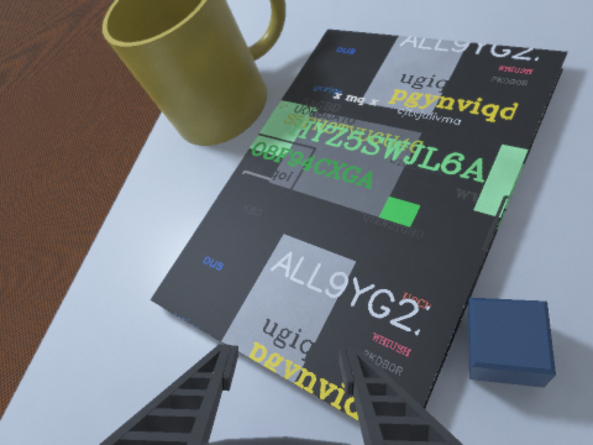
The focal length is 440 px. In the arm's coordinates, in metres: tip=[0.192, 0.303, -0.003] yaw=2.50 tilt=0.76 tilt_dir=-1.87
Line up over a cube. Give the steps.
Cube: at (510, 341)
Going straight down, the gripper lands at: (323, 381)
Gap right in the image ≈ 0.072 m
Gap up in the image ≈ 0.009 m
Image right, in the arm's axes = (cos(yaw), sin(yaw)) = (cos(2.50), sin(2.50)) = (-0.801, 0.598)
Image up, in the arm's axes = (-sin(yaw), cos(yaw)) = (-0.598, -0.801)
Move = gap right · image right + gap up · image up = 0.072 · (-0.801, 0.598) + 0.009 · (-0.598, -0.801) = (-0.063, 0.036) m
Target = tip + move = (0.192, 0.303) + (-0.063, 0.036) = (0.129, 0.339) m
Length of the move = √((-0.063)² + 0.036²) = 0.073 m
Lined up already (within 0.02 m)? 0.073 ≥ 0.02, so no
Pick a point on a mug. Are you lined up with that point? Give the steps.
Mug: at (194, 62)
Going straight down, the gripper lands at: (323, 381)
Gap right in the image ≈ -0.058 m
Gap up in the image ≈ 0.161 m
Image right, in the arm's axes = (cos(yaw), sin(yaw)) = (cos(2.50), sin(2.50)) = (-0.801, 0.598)
Image up, in the arm's axes = (-sin(yaw), cos(yaw)) = (-0.598, -0.801)
Move = gap right · image right + gap up · image up = -0.058 · (-0.801, 0.598) + 0.161 · (-0.598, -0.801) = (-0.050, -0.164) m
Target = tip + move = (0.192, 0.303) + (-0.050, -0.164) = (0.142, 0.139) m
Length of the move = √((-0.050)² + (-0.164)²) = 0.171 m
Lined up (within 0.02 m)? 0.171 ≥ 0.02, so no
